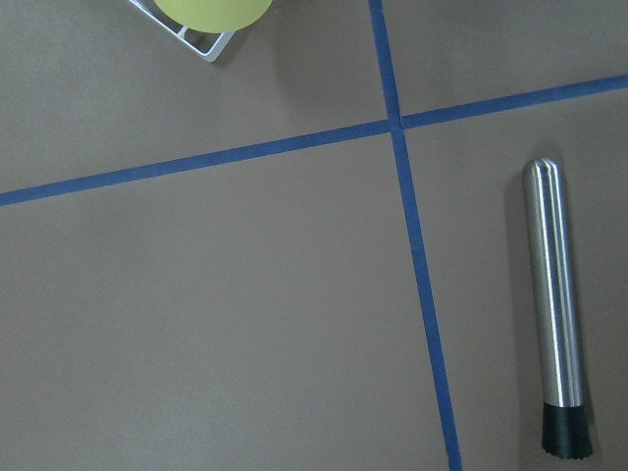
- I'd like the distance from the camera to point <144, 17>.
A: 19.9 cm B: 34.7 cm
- B
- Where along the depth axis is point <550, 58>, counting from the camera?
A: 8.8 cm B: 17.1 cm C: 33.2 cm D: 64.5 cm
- C
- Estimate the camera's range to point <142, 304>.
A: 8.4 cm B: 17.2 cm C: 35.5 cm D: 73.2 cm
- C
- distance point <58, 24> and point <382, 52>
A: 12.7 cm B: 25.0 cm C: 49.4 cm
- B
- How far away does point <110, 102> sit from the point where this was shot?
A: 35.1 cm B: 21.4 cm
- A
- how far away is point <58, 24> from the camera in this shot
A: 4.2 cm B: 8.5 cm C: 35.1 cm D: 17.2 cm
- C
